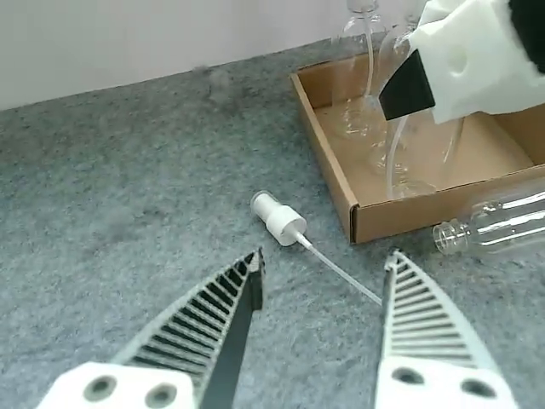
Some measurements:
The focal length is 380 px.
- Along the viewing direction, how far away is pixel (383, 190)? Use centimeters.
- 27.8 cm
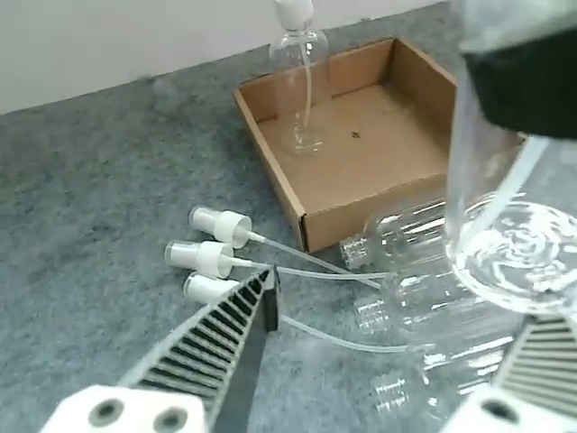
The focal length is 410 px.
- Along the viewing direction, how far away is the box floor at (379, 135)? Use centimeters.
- 33.6 cm
